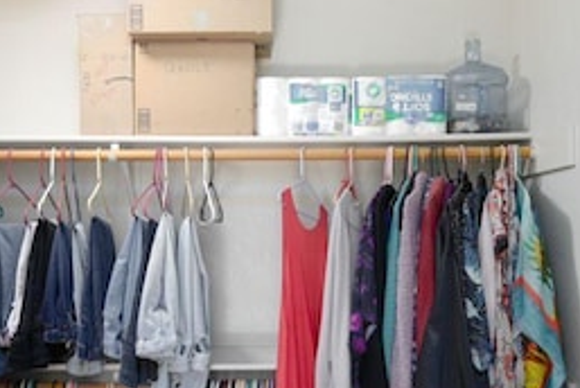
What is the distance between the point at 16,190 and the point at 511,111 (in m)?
1.82

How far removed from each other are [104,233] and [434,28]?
4.66ft

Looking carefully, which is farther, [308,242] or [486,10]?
[486,10]

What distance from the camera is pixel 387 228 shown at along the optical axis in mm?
1694

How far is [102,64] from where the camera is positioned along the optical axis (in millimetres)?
1895

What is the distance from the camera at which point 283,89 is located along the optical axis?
6.13 ft

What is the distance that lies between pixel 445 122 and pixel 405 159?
18 centimetres

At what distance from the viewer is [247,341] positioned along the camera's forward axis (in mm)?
1989

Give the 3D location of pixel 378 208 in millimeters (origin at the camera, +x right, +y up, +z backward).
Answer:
(262, -59, -1709)

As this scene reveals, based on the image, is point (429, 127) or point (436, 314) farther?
point (429, 127)

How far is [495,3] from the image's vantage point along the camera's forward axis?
2.16m

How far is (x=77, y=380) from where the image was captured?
177 cm

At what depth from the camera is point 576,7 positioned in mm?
1685

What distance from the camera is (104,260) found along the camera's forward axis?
65.9 inches

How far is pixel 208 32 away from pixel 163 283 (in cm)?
83

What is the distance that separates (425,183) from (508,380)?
0.61 metres

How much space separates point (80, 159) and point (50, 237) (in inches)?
15.1

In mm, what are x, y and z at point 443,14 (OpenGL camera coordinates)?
(556, 647, -2157)

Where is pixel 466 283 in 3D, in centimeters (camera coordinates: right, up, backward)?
(50, -27, -159)

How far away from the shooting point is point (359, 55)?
7.00ft
